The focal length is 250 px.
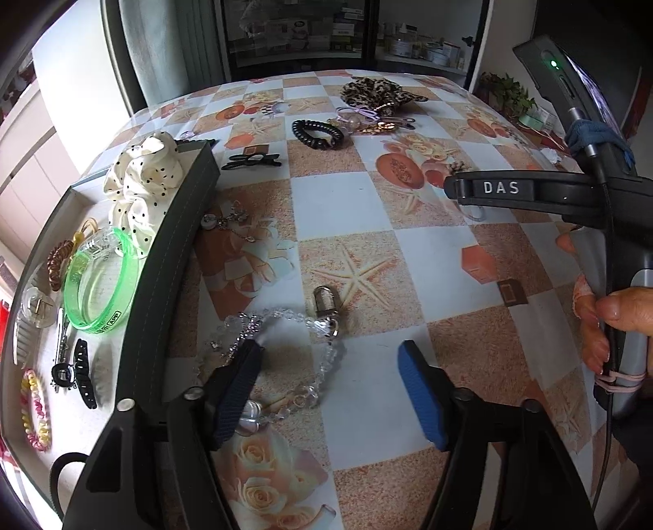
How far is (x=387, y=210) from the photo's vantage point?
0.561 feet

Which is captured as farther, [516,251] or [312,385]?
[516,251]

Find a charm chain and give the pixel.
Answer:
(228, 222)

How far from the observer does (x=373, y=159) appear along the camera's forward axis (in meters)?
0.20

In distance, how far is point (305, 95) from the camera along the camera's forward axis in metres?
0.29

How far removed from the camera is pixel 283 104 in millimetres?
273

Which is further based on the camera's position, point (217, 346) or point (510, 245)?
point (510, 245)

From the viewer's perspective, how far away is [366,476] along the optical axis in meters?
0.09

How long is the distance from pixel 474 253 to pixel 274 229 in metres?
0.14

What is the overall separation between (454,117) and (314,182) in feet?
0.85

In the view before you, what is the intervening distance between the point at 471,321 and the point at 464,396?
0.07m

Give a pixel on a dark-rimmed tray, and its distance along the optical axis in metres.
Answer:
(171, 252), 0.122 metres

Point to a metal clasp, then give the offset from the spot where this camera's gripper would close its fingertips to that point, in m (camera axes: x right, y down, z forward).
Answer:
[322, 321], offset (-0.003, -0.012, -0.001)

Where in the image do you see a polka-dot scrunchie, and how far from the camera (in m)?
(138, 191), 0.120 m

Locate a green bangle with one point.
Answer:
(100, 285)

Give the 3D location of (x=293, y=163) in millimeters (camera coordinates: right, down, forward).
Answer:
(-31, -99, 199)

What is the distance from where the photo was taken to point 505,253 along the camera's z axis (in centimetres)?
15.6

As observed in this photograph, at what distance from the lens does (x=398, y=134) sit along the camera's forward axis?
233mm

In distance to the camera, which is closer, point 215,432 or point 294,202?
point 215,432

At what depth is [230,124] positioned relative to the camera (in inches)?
9.76

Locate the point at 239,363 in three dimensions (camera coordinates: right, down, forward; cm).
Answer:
(-3.6, 3.4, 9.3)

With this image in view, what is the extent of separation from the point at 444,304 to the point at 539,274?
0.329ft
